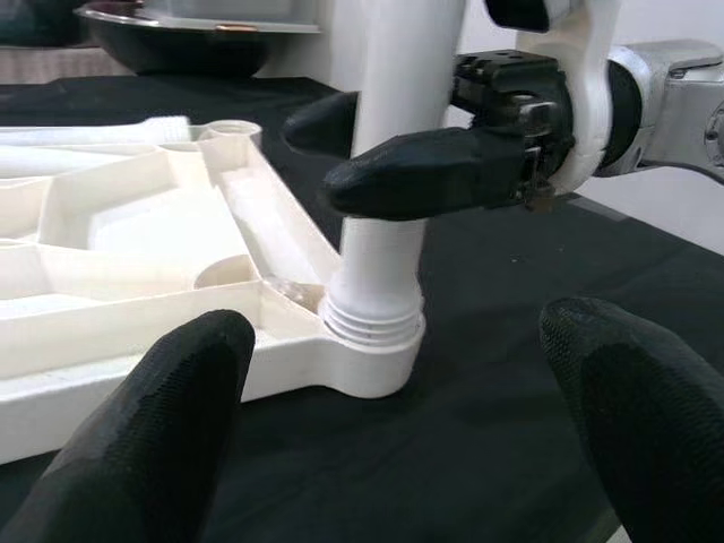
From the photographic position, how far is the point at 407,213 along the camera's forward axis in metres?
0.155

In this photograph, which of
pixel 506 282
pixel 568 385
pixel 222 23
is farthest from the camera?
pixel 222 23

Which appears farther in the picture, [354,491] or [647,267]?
[647,267]

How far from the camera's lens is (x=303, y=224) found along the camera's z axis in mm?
320

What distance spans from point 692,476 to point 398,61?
6.17 inches

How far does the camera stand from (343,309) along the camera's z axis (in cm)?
24.3

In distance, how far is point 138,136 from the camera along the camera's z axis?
0.411 meters

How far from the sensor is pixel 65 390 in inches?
7.53

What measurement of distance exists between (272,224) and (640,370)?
0.323m

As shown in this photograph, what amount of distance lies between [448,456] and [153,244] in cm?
24.6

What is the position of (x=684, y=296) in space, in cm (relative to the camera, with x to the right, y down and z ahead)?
(25.6, 2.4, 37.1)

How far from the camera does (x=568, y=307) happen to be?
0.092 m

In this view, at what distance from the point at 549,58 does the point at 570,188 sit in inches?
2.03

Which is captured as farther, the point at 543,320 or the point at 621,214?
the point at 621,214

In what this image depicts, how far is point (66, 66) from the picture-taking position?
82.5 cm

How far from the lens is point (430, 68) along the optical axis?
0.173 meters

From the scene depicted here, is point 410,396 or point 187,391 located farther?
point 410,396

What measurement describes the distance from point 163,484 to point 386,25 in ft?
0.549

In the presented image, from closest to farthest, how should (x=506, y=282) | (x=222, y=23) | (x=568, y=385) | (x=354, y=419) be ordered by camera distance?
(x=568, y=385) → (x=354, y=419) → (x=506, y=282) → (x=222, y=23)

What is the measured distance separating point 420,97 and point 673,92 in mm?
109

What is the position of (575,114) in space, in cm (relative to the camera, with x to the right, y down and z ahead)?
(8.0, -5.9, 17.6)

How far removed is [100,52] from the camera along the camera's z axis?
0.839m

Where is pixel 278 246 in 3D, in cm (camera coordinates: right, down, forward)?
(-6.7, -1.6, 34.5)
